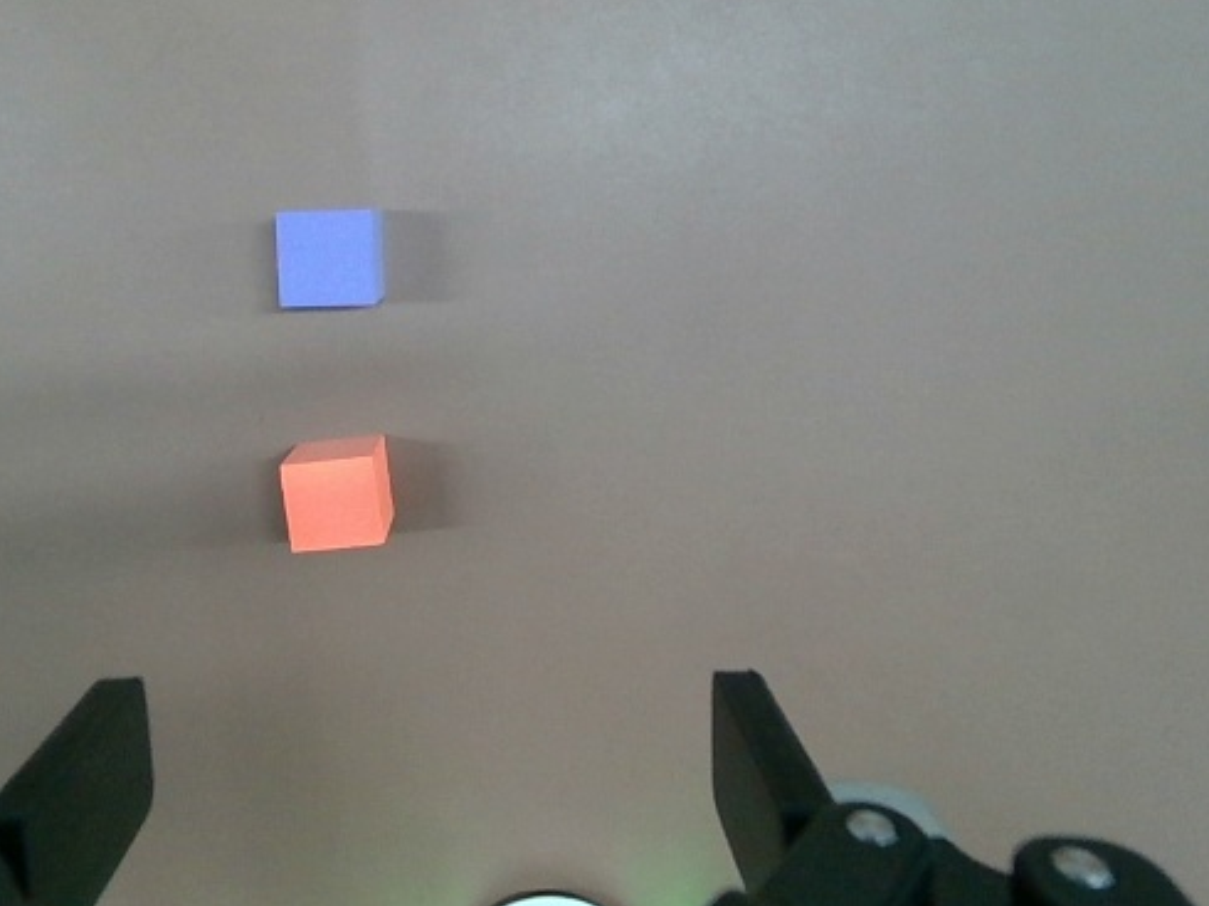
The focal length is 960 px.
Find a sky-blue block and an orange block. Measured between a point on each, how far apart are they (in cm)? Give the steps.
Sky-blue block: pixel (326, 250), depth: about 59.9 cm
Orange block: pixel (331, 480), depth: about 62.5 cm
Gap across the image: about 14.8 cm
Depth gap = 62.5 - 59.9 = 2.6 cm
Total distance = sqrt(gap across the image^2 + depth gap^2) = sqrt(14.8^2 + 2.6^2) = 15.0 cm
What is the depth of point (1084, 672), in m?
0.705
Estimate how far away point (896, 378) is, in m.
0.671
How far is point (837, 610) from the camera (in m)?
0.699
